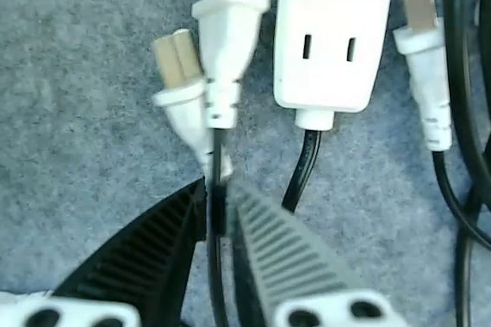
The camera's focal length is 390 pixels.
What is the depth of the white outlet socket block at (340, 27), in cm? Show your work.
Real size: about 2.9 cm
Edge pixels: (276, 21), (384, 32)
Apparent size = sqrt((384 - 276)^2 + (32 - 21)^2) = 109 px
Depth = focal length * real size / apparent size = 390 * 2.9 / 109 = 10.4 cm
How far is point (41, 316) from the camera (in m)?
0.075
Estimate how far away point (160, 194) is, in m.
0.146
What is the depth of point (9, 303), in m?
0.158
